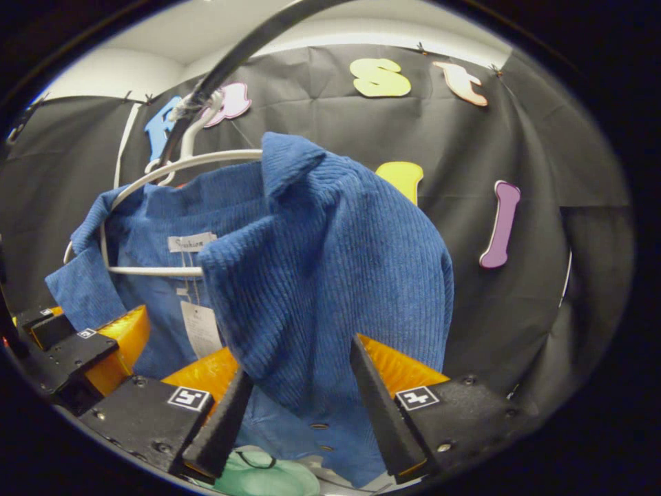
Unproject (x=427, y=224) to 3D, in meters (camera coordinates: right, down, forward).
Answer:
(0.057, -0.016, 0.120)

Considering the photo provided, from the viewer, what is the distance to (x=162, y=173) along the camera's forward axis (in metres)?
0.127

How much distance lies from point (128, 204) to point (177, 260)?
0.098 m

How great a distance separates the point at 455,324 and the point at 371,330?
56.0 cm

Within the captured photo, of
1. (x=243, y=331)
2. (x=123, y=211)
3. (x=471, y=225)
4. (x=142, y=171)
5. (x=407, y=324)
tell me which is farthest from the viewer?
(x=142, y=171)

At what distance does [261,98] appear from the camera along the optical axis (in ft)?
1.807

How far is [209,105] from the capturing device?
12.4cm

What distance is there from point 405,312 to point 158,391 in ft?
0.420

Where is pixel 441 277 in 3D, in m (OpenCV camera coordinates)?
(0.064, 0.018, 0.113)

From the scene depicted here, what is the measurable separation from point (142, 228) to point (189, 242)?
69 mm

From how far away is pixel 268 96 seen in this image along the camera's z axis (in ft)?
1.800

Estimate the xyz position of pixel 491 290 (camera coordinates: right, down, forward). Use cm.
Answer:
(47.2, 13.2, 50.0)

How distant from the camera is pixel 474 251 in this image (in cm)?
49.3

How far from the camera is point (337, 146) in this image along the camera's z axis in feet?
1.764

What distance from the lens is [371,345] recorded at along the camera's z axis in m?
0.111

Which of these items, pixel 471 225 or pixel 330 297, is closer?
pixel 330 297

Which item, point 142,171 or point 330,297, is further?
point 142,171

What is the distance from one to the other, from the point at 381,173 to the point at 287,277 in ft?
1.616

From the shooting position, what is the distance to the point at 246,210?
143mm

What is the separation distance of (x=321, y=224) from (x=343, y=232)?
0.49 inches

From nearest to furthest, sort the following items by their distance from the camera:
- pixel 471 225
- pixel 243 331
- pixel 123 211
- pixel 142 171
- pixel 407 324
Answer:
pixel 243 331 → pixel 407 324 → pixel 123 211 → pixel 471 225 → pixel 142 171

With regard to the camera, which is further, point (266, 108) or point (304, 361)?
point (266, 108)

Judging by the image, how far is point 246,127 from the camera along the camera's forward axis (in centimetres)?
56.3
